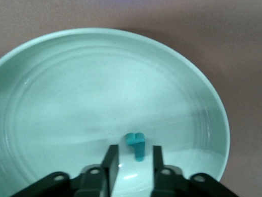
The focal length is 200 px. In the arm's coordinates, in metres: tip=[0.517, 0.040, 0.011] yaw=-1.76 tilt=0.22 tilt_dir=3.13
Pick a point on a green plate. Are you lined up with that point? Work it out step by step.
Green plate: at (62, 91)
Spot straight below the gripper: (136, 151)
Offset right in the image ≈ -0.056 m
Offset up in the image ≈ 0.057 m
Image right, in the arm's axes = (cos(yaw), sin(yaw)) = (cos(-1.76), sin(-1.76)) = (-0.188, -0.982)
Image up, in the arm's axes = (-sin(yaw), cos(yaw)) = (0.982, -0.188)
Move = offset right × image right + offset up × image up = -0.056 × (-0.188, -0.982) + 0.057 × (0.982, -0.188) = (0.067, 0.044) m
Goal = tip + move = (0.517, 0.040) + (0.067, 0.044) = (0.584, 0.084) m
Distance to move = √(0.067² + 0.044²) = 0.080 m
Lined up (within 0.02 m)? 0.080 ≥ 0.02, so no
